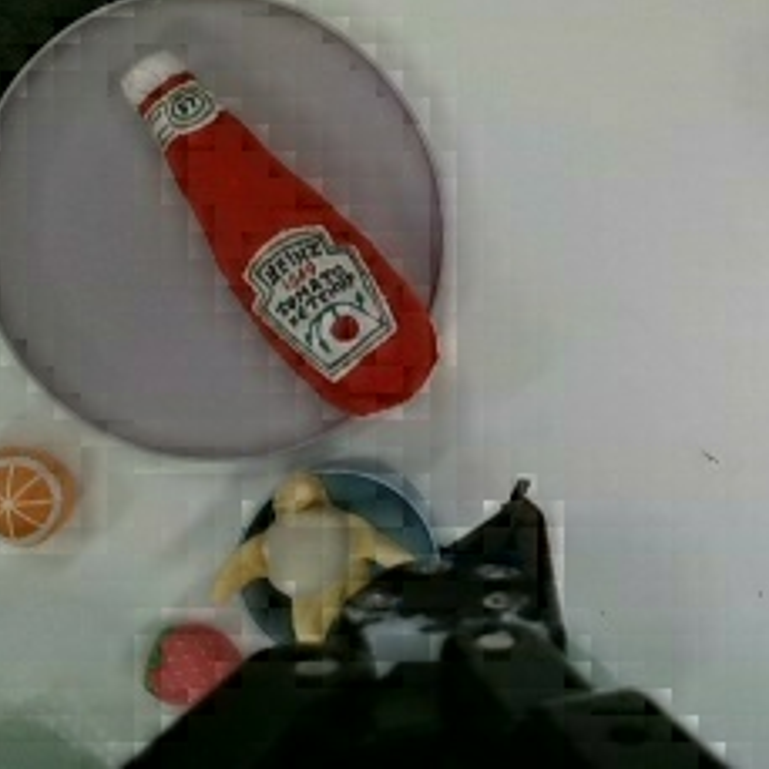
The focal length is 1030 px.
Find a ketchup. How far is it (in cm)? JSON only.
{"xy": [287, 256], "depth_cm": 47.0}
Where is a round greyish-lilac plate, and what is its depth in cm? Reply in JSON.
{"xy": [75, 317], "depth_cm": 53.7}
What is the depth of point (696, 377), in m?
0.548
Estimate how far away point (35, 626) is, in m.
0.551
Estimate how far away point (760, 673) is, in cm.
54.5
